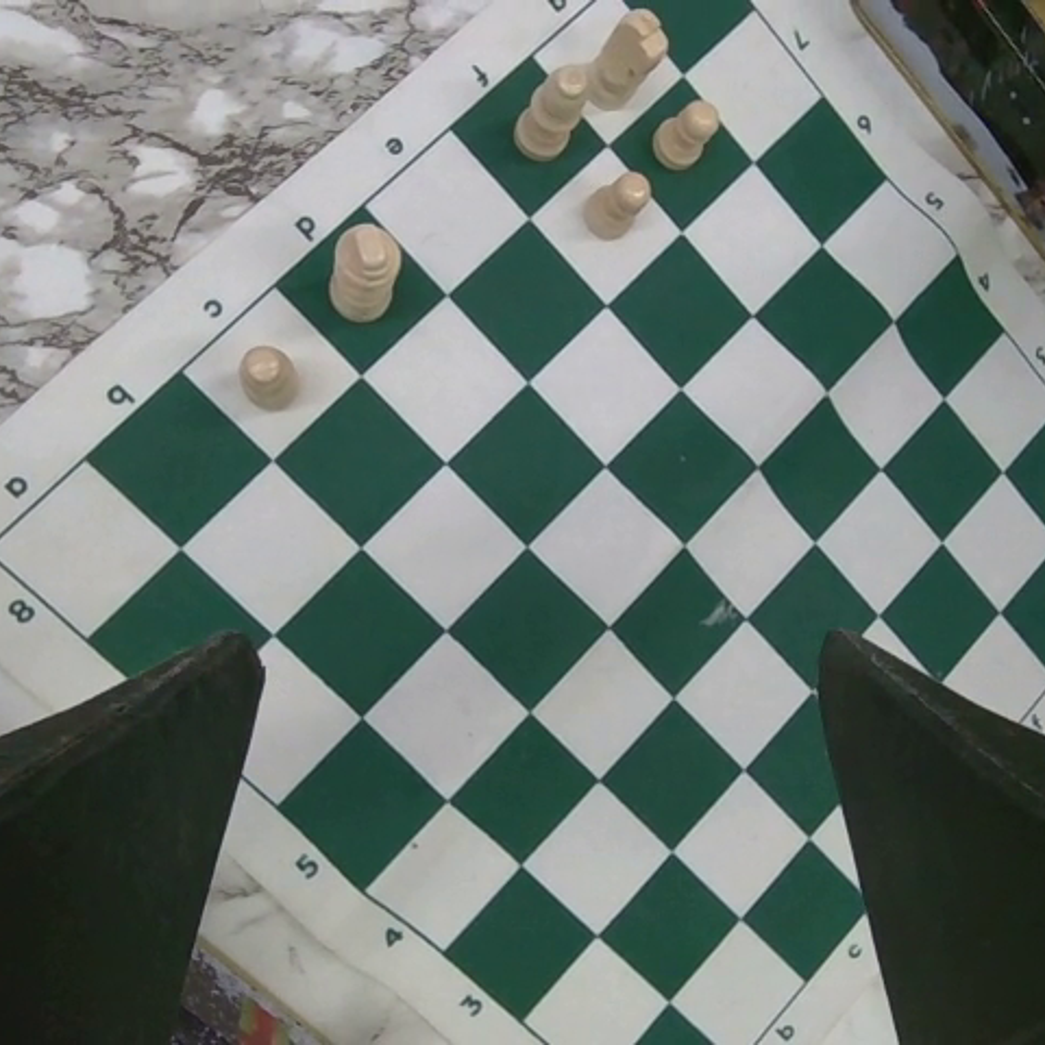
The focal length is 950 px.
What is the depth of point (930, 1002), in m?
0.104
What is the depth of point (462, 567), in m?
0.298
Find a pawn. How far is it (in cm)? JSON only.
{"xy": [691, 129], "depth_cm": 29.2}
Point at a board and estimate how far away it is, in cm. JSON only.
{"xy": [730, 434], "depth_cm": 32.1}
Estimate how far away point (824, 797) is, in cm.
33.5
